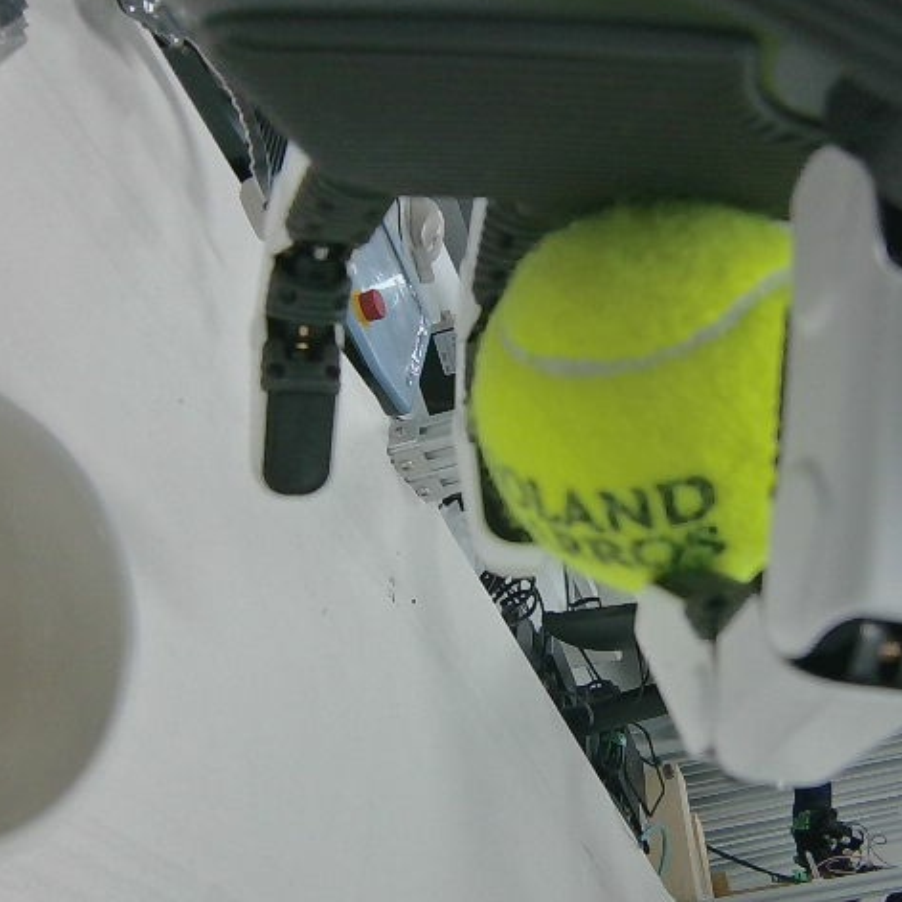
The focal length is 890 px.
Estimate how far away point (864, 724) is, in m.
0.088
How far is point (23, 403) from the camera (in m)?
0.322
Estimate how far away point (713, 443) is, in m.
0.108
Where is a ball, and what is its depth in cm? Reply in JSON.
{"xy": [627, 380], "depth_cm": 10.9}
